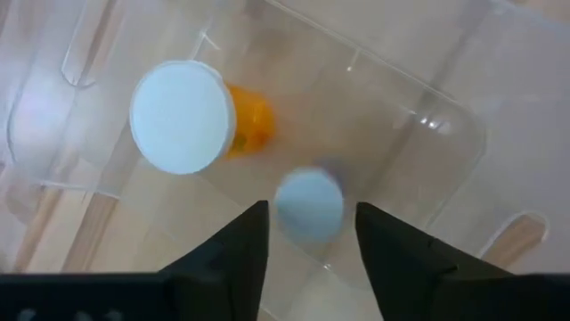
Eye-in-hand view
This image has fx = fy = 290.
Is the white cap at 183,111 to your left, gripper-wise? yes
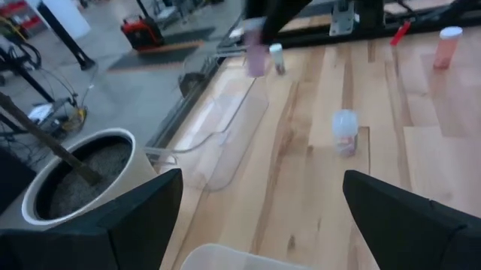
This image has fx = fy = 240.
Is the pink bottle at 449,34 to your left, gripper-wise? no
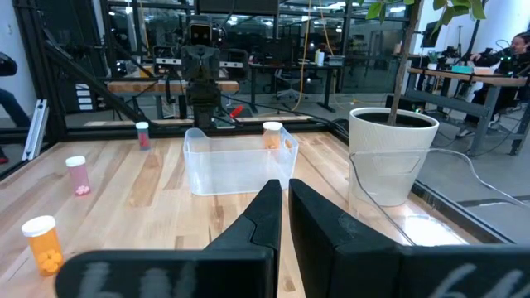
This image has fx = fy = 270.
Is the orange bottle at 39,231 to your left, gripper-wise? yes
